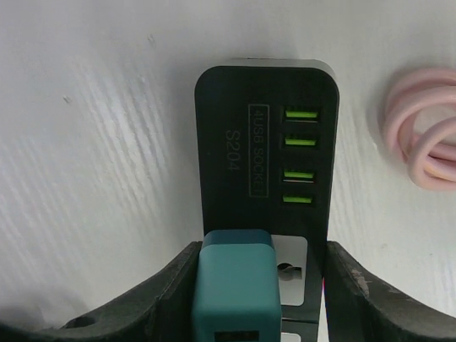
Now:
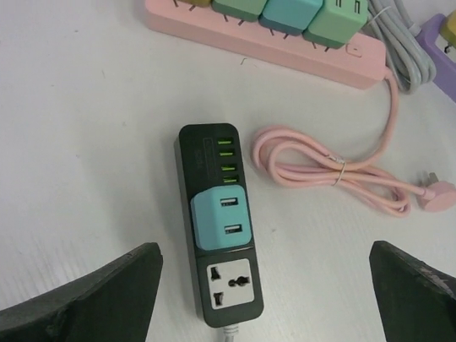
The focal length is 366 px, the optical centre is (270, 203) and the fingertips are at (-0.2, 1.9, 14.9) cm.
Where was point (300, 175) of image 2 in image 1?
out of view
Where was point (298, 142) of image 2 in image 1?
out of view
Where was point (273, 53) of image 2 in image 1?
out of view
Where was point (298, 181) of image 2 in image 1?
[452, 183]
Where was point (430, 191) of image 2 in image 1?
out of view
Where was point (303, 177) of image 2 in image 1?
out of view
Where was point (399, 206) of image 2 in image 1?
out of view
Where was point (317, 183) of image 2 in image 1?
out of view
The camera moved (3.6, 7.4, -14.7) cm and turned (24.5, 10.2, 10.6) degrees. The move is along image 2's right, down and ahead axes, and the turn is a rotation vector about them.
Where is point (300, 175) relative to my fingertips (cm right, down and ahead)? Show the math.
Same point in image 1: out of view, so can't triangulate
Estimated depth: about 32.8 cm
Right of the camera = (x - centre x) * depth / focal length = (300 - 270) * 32.8 / 366 = 2.7 cm
Down from the camera = (y - centre y) * depth / focal length = (175 - 203) * 32.8 / 366 = -2.5 cm
Offset = (right, down, depth) - fingertips = (2.7, -2.5, 32.8) - (-0.2, 1.9, 14.9) = (2.9, -4.4, 17.9) cm
Between the fingers? no
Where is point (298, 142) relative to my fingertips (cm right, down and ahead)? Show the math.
Same point in image 1: out of view, so can't triangulate
Estimated depth: about 33.2 cm
Right of the camera = (x - centre x) * depth / focal length = (298 - 270) * 33.2 / 366 = 2.5 cm
Down from the camera = (y - centre y) * depth / focal length = (142 - 203) * 33.2 / 366 = -5.5 cm
Offset = (right, down, depth) - fingertips = (2.5, -5.5, 33.2) - (-0.2, 1.9, 14.9) = (2.7, -7.4, 18.3) cm
Between the fingers? no
